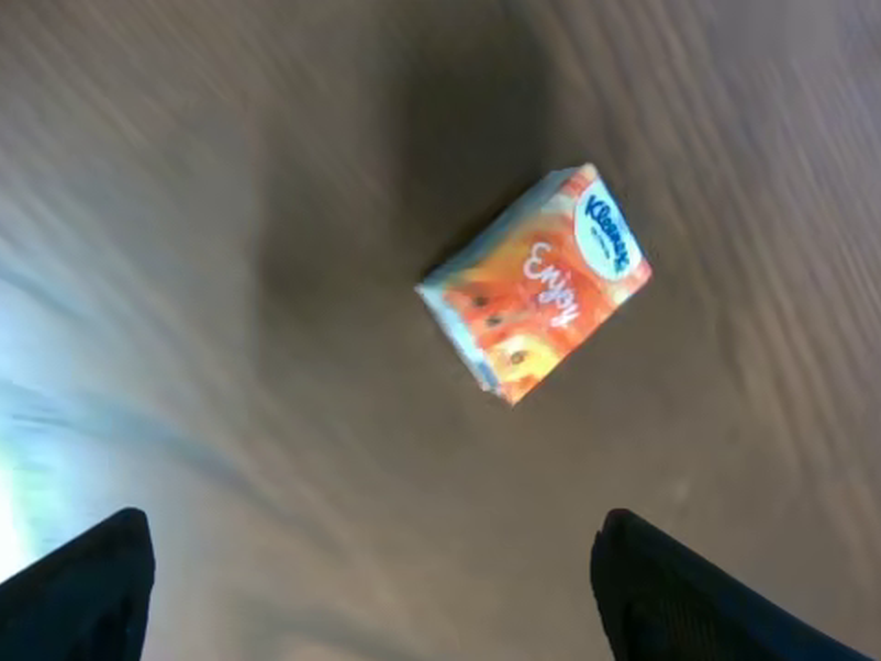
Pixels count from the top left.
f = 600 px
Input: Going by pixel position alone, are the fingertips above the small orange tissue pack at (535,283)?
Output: No.
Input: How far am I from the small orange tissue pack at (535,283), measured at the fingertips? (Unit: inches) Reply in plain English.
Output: The small orange tissue pack at (535,283) lies roughly 5.0 inches from the fingertips.
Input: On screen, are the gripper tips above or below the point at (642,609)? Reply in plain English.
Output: The gripper tips appear above the point at (642,609) in the photo.
